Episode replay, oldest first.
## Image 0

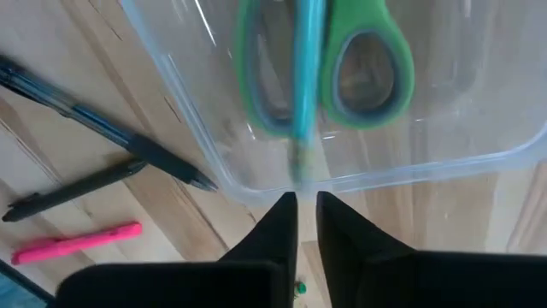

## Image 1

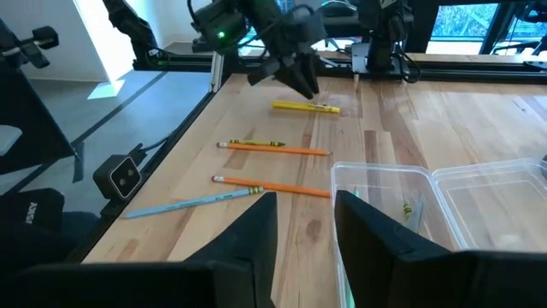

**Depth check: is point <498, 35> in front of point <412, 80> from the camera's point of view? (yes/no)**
no

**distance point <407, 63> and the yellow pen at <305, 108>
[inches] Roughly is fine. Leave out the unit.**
12

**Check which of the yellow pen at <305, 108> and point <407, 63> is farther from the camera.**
point <407, 63>

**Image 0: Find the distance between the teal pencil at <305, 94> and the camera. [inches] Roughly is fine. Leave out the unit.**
4

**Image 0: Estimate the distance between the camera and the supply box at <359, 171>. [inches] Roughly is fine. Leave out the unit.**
6

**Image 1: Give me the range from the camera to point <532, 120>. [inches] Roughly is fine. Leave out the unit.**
19

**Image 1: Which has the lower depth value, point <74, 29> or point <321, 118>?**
point <321, 118>

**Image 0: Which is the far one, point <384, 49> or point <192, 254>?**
point <192, 254>

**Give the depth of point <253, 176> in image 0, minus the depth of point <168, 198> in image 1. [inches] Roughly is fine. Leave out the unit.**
-8

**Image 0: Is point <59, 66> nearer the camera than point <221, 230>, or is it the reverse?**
point <59, 66>

